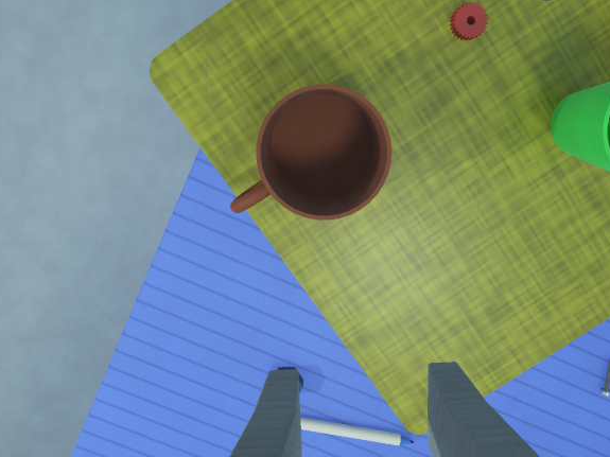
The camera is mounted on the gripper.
With respect to the fingers, the bolt at <608, 379> is located on the right.
The remaining forward travel before the fingers are even with the gear at <474, 19> is 31.0 centimetres.
In the eye-in-hand camera, the up/down gap between the gripper's aim and the gear at <474, 19> is 13.5 centimetres up.
The axial distance from the jaws to the spot at pixel <239, 165> is 31.9 centimetres.
Relative to the gripper, the gear at <474, 19> is on the right.
To center the mug at <320, 154> on the tool axis, the gripper moves 0.6 centimetres left and 2.8 centimetres up.
Projected onto the approach axis, the distance from the fingertips to the bolt at <608, 379> comes to 30.4 centimetres.
